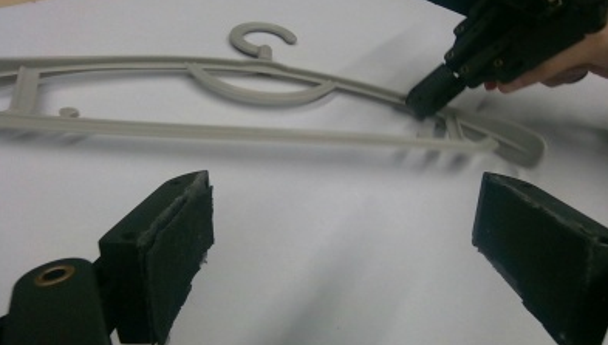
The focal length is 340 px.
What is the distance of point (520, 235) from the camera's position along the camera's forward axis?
3.23 inches

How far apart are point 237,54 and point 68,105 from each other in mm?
141

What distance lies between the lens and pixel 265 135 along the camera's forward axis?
0.243m

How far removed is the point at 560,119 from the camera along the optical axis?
32.8 centimetres

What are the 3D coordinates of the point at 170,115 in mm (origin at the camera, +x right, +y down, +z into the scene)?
(-96, -41, 244)

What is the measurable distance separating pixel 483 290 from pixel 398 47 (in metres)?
0.270

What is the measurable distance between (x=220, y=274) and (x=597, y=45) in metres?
0.288

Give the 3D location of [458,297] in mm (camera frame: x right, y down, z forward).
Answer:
(87, 71, 187)

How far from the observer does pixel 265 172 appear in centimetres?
22.3

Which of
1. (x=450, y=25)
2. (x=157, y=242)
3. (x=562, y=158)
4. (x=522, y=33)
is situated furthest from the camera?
(x=450, y=25)

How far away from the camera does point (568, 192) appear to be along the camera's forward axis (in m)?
0.259

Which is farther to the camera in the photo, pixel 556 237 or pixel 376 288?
pixel 376 288

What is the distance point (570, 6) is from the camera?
0.195 m

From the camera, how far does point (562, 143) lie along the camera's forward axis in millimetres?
303

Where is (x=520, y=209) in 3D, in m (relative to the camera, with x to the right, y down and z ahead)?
(0.054, 0.009, 0.082)

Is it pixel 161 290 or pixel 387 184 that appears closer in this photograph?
pixel 161 290

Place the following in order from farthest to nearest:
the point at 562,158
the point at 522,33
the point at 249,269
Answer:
the point at 562,158
the point at 522,33
the point at 249,269

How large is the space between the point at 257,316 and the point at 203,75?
0.196 metres

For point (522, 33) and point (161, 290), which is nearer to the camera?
point (161, 290)

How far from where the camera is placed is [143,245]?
0.209 ft

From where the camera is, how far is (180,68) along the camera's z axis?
0.916ft

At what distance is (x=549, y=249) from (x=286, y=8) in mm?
378

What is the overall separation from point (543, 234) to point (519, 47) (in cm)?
19.3
